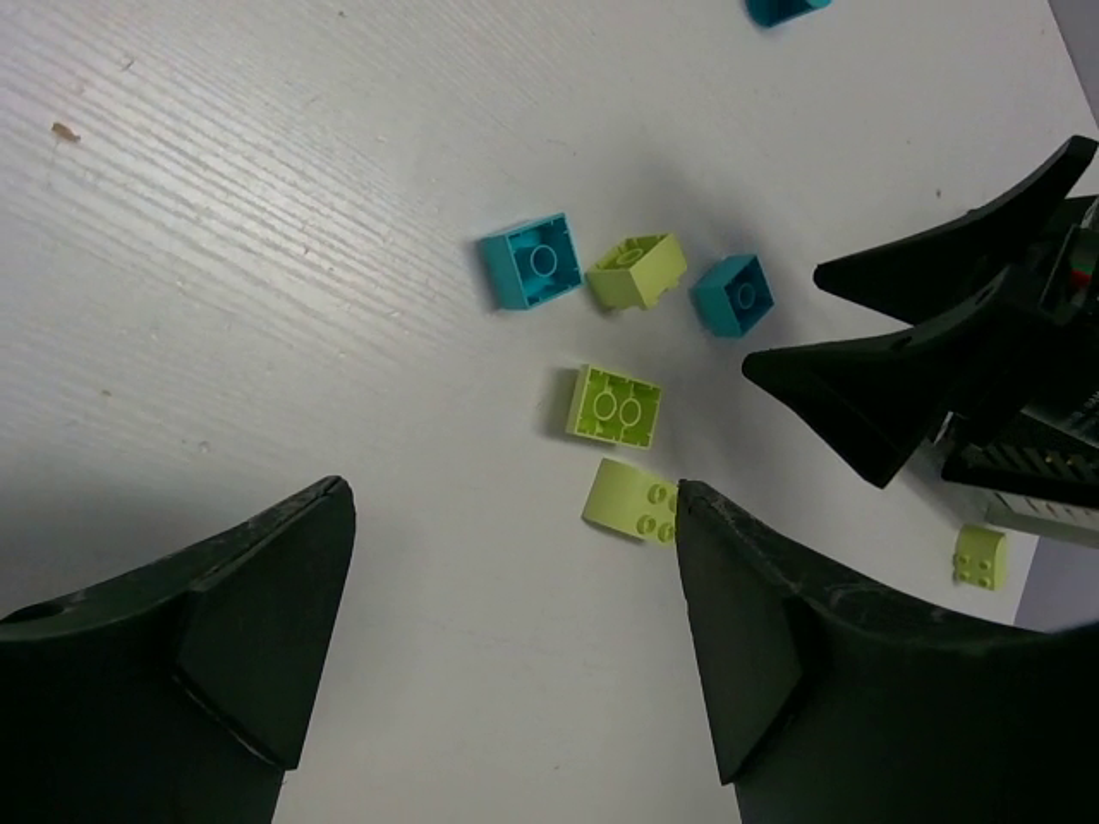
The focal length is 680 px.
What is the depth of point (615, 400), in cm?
30.9
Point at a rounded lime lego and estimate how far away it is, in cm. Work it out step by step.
Pixel: (631, 502)
Endpoints: (625, 534), (647, 473)
Size in the image = sqrt((647 - 625)^2 + (534 - 473)^2) = 65 px
Actual size ≈ 3.2 cm
Distance = focal length * actual size / size in the image = 680 * 3.2 / 65 = 33.5 cm
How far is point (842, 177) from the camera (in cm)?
42.1
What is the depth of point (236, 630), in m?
0.093
